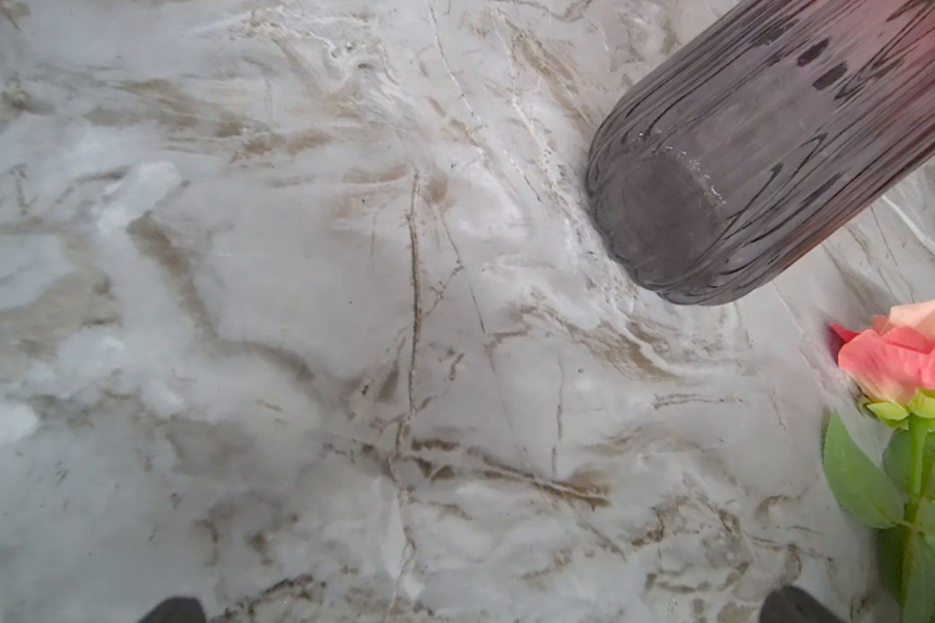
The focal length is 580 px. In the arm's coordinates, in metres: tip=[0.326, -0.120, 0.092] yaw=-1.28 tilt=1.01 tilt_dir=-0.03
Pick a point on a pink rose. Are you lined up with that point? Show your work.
Pink rose: pixel (927, 350)
Spot straight below the gripper: (347, 614)
Error right in the picture ~ 0.263 m
Error up in the picture ~ 0.105 m
Picture right, in the arm's axes = (cos(yaw), sin(yaw)) = (cos(-1.28), sin(-1.28)) = (0.287, -0.958)
Picture up, in the arm's axes = (-sin(yaw), cos(yaw)) = (0.958, 0.287)
Move = error right * picture right + error up * picture up = 0.263 * (0.287, -0.958) + 0.105 * (0.958, 0.287) = (0.176, -0.222) m
New position = tip + move = (0.326, -0.120) + (0.176, -0.222) = (0.502, -0.342) m
Length of the move = sqrt(0.176**2 + (-0.222)**2) = 0.283 m
Lined up (within 0.02 m)? 0.283 >= 0.02, so no
